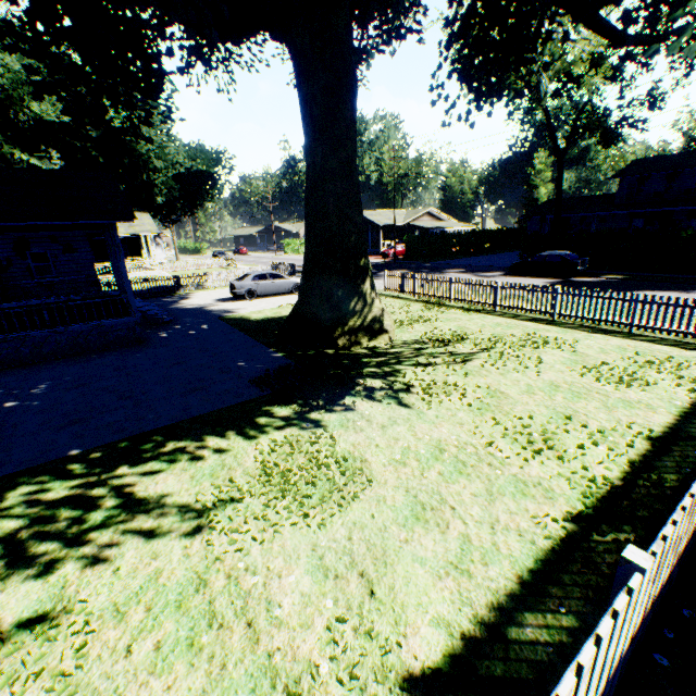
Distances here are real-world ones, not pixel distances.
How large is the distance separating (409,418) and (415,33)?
16.0 meters

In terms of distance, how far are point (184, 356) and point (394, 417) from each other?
26.0 feet

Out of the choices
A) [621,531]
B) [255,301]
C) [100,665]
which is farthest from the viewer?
[255,301]

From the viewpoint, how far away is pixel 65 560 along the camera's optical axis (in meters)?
4.29

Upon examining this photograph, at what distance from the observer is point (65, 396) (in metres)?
9.01

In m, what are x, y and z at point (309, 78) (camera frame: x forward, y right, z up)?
(9.86, -1.09, 7.63)

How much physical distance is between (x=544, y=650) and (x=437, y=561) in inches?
46.5

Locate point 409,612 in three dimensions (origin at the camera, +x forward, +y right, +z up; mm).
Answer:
(3512, 620, -2672)

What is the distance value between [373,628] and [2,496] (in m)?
6.06

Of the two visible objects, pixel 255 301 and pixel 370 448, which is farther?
pixel 255 301

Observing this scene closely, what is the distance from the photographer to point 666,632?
3191 millimetres

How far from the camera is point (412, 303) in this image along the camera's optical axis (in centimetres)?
1795

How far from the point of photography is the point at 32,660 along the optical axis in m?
3.27

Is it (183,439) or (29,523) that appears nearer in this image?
(29,523)

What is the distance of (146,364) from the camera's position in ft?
36.2

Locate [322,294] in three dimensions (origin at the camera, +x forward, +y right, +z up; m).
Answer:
(11.24, -0.83, 1.74)

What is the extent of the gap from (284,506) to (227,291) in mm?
22627

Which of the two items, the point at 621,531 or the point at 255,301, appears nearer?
the point at 621,531

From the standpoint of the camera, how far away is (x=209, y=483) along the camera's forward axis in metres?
5.52

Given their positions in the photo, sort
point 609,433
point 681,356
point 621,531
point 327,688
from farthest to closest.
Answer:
point 681,356, point 609,433, point 621,531, point 327,688

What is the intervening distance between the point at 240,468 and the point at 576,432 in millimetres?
6024

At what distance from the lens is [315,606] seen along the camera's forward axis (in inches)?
142

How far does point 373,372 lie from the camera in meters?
9.52
